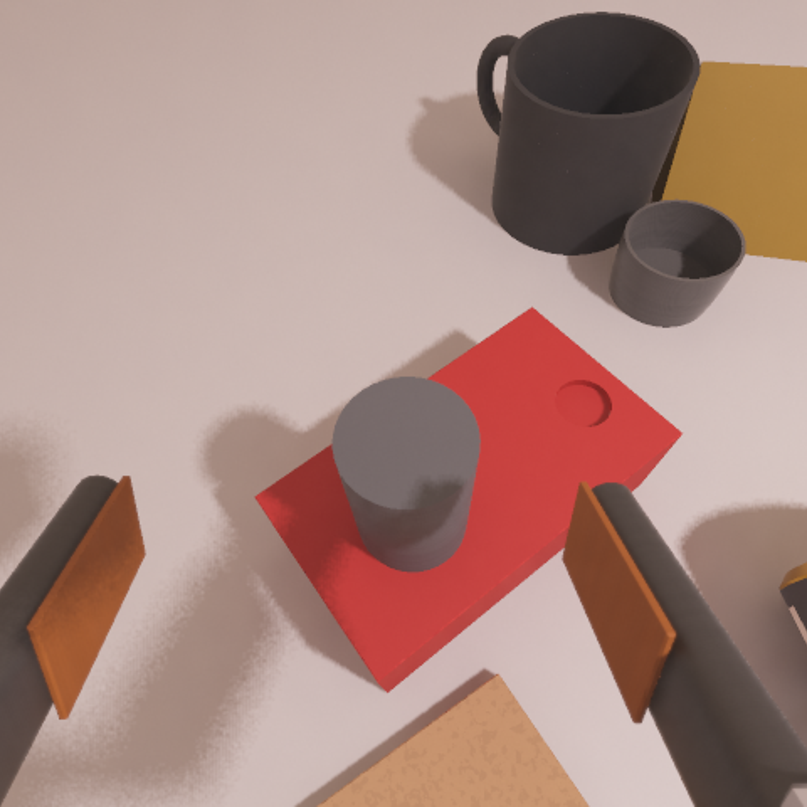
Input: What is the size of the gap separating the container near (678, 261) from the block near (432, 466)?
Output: 66 millimeters
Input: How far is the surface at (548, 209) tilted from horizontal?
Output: 90 deg
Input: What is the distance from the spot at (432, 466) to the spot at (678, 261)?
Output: 241 millimeters
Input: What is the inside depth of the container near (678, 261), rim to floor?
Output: 30 millimeters
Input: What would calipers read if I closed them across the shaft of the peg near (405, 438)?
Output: 39 millimeters
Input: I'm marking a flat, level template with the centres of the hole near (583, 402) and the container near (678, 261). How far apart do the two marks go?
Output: 118 millimeters
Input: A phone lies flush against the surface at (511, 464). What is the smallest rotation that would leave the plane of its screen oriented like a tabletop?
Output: 0 deg
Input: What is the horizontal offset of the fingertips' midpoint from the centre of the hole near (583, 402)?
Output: 110 millimeters
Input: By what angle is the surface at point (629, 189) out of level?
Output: 90 deg
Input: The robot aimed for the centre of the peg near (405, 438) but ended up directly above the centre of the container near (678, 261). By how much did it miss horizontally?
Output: 196 millimeters
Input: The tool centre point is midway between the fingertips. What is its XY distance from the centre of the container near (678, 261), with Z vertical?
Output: 227 millimeters
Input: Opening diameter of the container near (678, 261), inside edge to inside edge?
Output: 51 millimeters
